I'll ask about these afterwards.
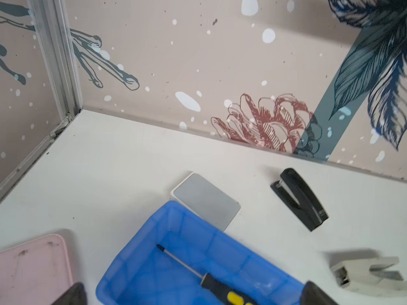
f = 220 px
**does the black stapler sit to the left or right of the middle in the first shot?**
right

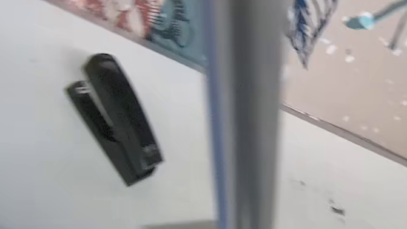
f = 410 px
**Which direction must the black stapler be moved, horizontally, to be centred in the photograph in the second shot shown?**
right

